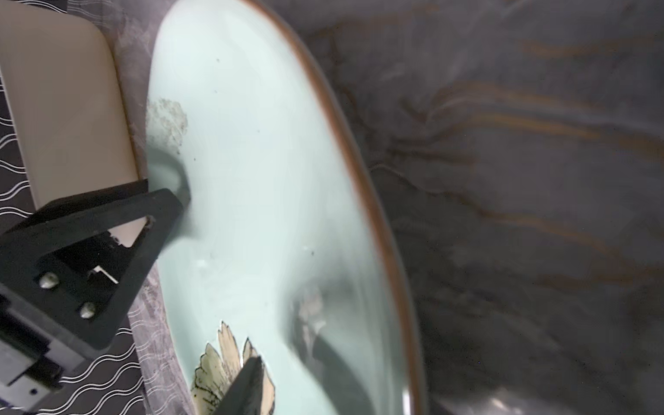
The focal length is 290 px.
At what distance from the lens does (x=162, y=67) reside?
4.96 inches

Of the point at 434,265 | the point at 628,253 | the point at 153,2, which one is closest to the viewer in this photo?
the point at 628,253

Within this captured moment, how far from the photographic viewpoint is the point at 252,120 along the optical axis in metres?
0.089

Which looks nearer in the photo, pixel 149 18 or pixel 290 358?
pixel 290 358

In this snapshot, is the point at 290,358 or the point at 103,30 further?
the point at 103,30

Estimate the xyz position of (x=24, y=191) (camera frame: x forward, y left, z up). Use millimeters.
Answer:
(517, 586, 28)

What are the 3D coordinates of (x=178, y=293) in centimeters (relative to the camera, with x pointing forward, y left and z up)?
(17.7, 9.7, -5.1)

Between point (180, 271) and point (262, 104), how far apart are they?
0.129m

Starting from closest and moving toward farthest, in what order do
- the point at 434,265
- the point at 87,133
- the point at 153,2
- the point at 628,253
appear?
1. the point at 628,253
2. the point at 434,265
3. the point at 153,2
4. the point at 87,133

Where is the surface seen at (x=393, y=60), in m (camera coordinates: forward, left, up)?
(0.071, -0.015, 0.033)

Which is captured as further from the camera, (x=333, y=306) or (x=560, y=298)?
(x=333, y=306)

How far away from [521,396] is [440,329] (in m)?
0.020

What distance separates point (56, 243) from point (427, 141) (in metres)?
0.159

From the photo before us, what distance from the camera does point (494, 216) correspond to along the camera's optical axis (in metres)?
0.064

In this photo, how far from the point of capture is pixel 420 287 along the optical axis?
8.1 cm

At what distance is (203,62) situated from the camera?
99mm

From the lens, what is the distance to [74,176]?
0.233 metres

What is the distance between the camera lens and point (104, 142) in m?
0.252

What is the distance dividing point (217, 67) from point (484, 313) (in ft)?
0.333

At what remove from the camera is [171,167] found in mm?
149

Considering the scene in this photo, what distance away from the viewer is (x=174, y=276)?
176 mm

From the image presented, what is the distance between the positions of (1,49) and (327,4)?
0.911 feet

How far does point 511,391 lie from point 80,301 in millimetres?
163
